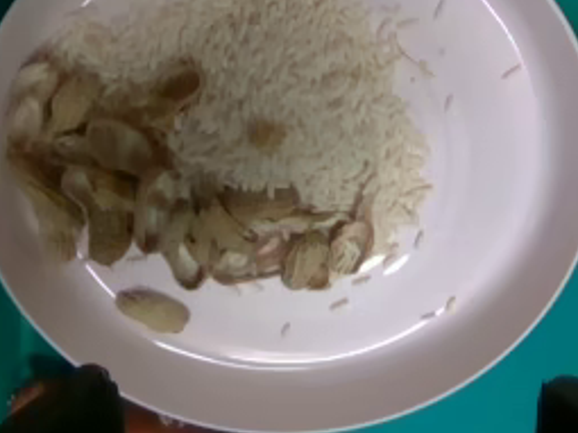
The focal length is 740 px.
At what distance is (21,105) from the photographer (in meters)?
0.22

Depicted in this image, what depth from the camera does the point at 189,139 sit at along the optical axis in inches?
8.43

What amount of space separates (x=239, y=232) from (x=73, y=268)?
0.208 feet

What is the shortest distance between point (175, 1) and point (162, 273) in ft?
0.30

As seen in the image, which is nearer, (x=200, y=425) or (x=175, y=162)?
(x=175, y=162)

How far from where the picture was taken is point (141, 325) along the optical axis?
0.26 m

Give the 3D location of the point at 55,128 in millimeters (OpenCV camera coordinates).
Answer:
(-67, -26, 216)

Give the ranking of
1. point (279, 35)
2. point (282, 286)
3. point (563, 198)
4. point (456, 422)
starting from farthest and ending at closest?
point (456, 422) > point (282, 286) > point (563, 198) > point (279, 35)

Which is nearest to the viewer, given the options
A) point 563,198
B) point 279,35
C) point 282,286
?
point 279,35

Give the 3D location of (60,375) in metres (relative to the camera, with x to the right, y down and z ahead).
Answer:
(-0.082, 0.057, 0.277)

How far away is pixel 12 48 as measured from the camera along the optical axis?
0.21m

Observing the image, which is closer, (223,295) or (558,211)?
(558,211)

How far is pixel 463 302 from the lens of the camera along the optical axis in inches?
10.12

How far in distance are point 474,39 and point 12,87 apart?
135mm

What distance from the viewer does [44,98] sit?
0.703 feet

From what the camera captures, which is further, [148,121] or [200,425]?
[200,425]

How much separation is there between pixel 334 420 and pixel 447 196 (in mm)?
90

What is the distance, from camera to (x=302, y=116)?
0.21 metres

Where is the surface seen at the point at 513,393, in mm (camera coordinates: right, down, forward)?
(87, 68, 287)

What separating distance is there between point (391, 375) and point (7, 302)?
0.14 m

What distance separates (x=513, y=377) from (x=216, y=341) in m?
0.11

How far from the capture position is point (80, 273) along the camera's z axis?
0.25 m

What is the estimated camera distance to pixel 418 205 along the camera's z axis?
238 millimetres
